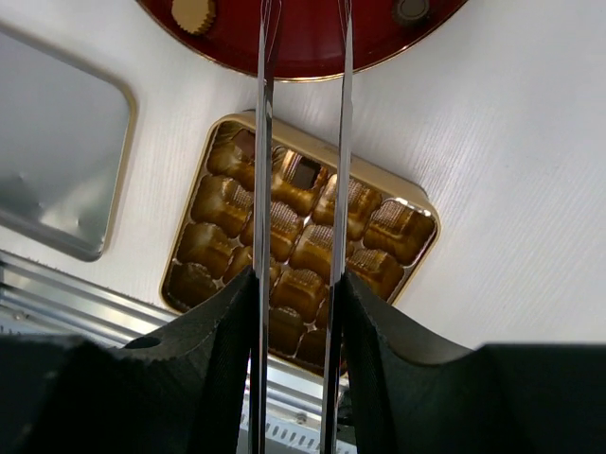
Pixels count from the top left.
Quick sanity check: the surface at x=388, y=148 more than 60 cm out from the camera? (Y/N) N
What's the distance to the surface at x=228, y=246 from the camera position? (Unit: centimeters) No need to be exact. 31
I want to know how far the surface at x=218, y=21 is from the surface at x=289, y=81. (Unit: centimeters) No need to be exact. 8
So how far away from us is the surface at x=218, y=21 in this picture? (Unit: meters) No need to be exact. 0.28
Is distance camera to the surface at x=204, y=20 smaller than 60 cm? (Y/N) Y
